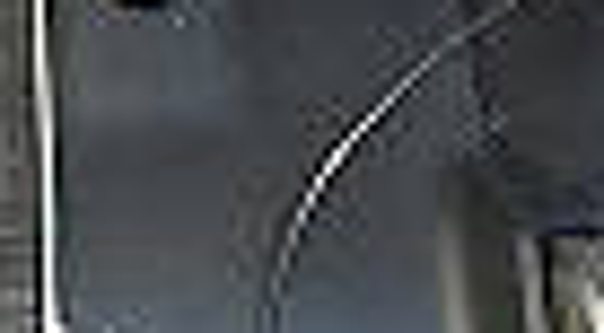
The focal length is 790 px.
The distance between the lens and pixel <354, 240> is 417 mm.
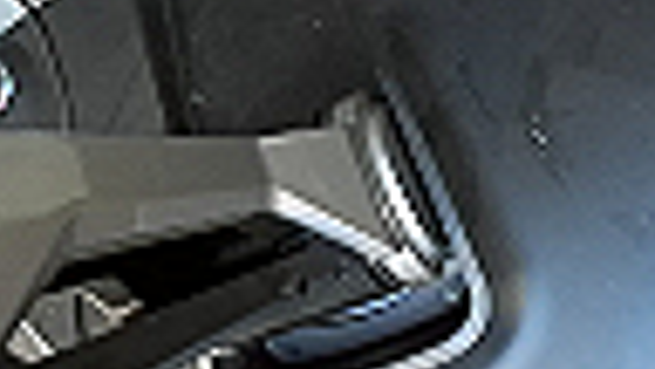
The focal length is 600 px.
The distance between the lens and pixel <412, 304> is 445 mm.
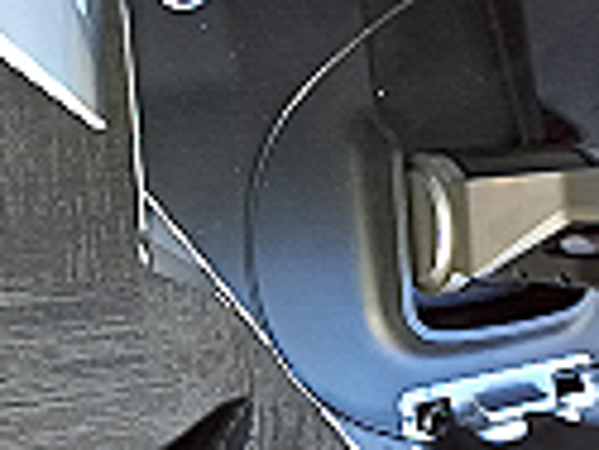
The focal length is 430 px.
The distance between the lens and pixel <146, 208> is 382 mm.
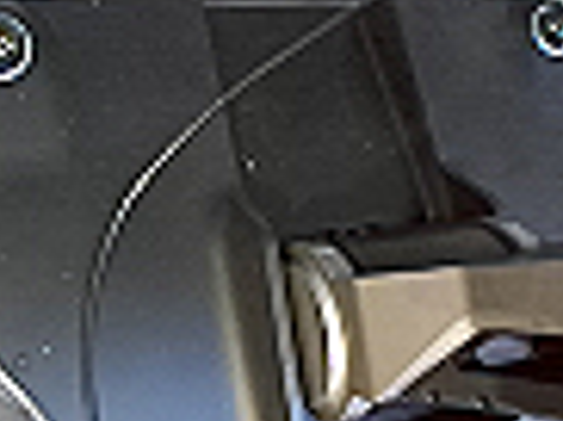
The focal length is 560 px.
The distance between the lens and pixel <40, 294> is 367 mm.
